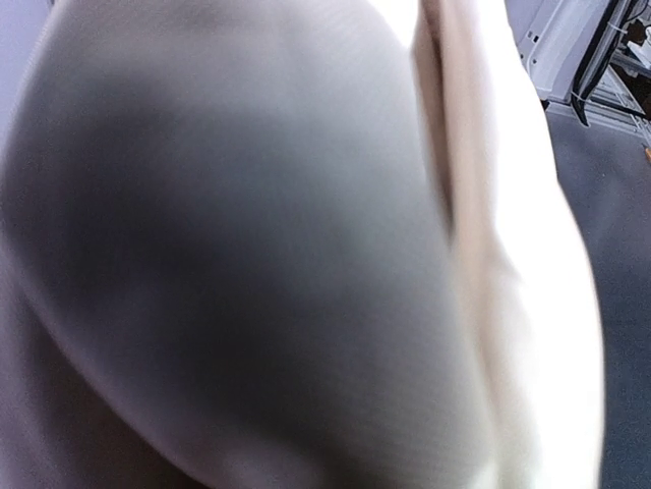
Operator: Let me know the depth of the surface at 548,41. (in cm) Reply in plain English.
Robot: Close to 50.9 centimeters.
Operator: Let me know the depth of the surface at 553,40. (in cm) Reply in plain English.
Robot: Close to 50.2 centimeters.
Operator: Let me know the depth of the surface at 568,83. (in cm) Reply in plain English.
Robot: Close to 56.6 centimeters.
Operator: Let me know the depth of the surface at 548,94. (in cm) Reply in plain English.
Robot: Close to 60.3 centimeters.
Operator: Let me know the depth of the surface at 594,102. (in cm) Reply in plain English.
Robot: Close to 61.2 centimeters.
Operator: Let me know the depth of the surface at 580,76. (in cm) Reply in plain English.
Robot: Close to 53.5 centimeters.
Operator: Tell me the distance from the viewpoint to the surface at 623,332. (in cm) Reply in plain English.
Robot: The camera is 36.0 centimeters from the surface at 623,332.
Operator: how far apart the surface at 623,332 and the surface at 580,76
(in cm) Reply in plain English.
Robot: roughly 49.6 centimeters
